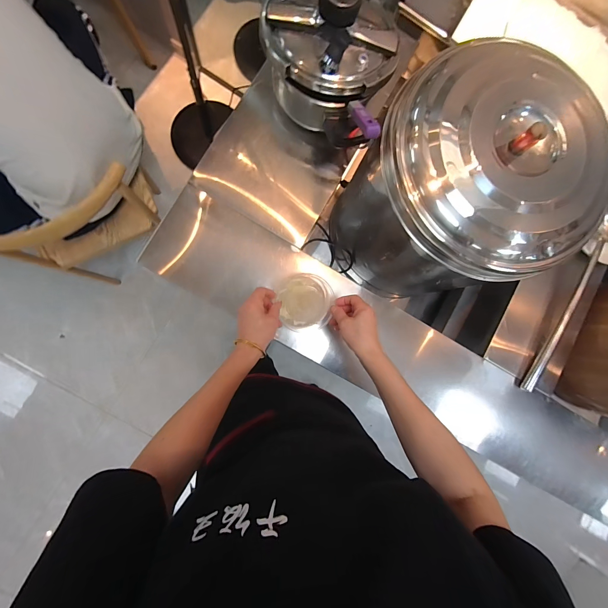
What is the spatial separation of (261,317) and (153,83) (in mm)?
1515

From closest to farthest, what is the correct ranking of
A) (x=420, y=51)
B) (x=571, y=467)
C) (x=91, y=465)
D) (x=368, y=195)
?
(x=368, y=195) < (x=571, y=467) < (x=420, y=51) < (x=91, y=465)

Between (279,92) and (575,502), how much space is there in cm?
116.3

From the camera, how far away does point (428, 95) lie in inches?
19.09

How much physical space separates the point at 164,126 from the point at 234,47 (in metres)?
0.514

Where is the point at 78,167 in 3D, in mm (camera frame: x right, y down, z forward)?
(-552, -335, 713)

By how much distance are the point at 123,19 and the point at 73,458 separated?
1.892 metres

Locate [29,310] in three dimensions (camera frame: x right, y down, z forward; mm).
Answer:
(-1291, 31, 1371)

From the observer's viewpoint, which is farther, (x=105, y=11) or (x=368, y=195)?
(x=105, y=11)

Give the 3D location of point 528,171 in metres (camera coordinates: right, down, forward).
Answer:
(0.379, -0.224, 0.493)

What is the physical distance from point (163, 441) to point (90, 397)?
53.12 inches

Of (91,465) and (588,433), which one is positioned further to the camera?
(91,465)

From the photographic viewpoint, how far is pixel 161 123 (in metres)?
1.340

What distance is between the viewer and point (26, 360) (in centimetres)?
137.6

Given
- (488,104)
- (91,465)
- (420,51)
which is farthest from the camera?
(91,465)

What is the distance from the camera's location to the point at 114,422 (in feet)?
4.491

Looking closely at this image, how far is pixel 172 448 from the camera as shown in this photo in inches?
14.23

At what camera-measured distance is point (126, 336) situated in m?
1.320

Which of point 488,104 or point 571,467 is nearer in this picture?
point 488,104

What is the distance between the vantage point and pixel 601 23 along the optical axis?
624mm

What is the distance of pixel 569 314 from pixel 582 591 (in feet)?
6.206

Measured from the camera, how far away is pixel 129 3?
121.2 centimetres

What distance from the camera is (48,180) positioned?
0.719 metres
